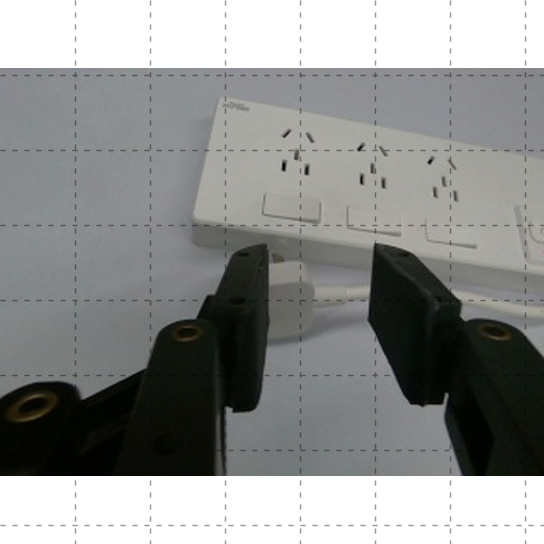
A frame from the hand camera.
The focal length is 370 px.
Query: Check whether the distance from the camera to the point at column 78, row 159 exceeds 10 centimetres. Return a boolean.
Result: true
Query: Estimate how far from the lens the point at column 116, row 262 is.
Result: 19.5 centimetres
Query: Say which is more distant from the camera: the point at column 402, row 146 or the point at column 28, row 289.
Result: the point at column 402, row 146
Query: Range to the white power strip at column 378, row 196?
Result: 20.0 centimetres
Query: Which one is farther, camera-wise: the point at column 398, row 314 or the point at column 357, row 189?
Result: the point at column 357, row 189
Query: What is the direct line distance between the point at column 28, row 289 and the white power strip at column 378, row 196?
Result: 18.3 centimetres
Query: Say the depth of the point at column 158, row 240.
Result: 20.2 centimetres
